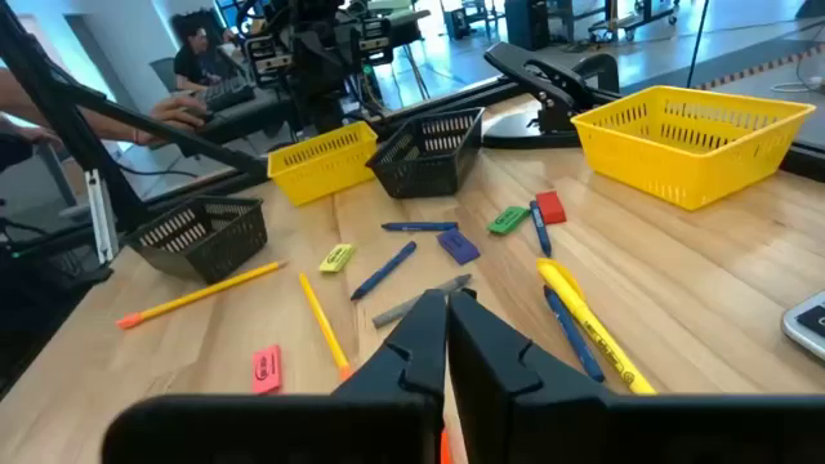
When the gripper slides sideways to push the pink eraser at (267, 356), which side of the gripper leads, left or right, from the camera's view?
left
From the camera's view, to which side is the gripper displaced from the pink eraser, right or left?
right
